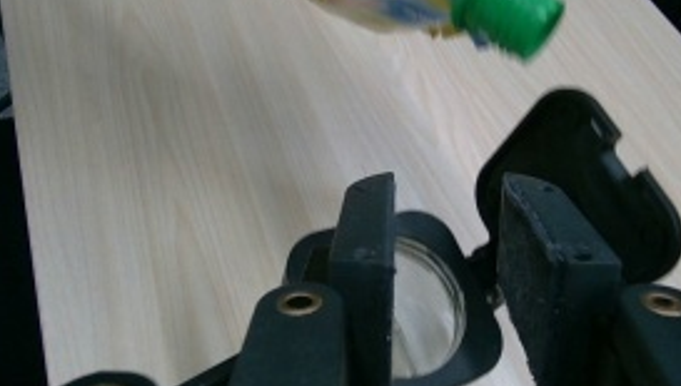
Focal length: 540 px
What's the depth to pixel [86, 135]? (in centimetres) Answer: 31.4 centimetres from the camera.
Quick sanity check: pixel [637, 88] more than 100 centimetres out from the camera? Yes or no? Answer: no
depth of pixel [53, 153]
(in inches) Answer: The depth is 12.0 inches.
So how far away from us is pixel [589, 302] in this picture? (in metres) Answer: Approximately 0.073 metres.
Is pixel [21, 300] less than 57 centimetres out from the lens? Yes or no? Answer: yes
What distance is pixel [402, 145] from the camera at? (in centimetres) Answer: Close to 36.2 centimetres.
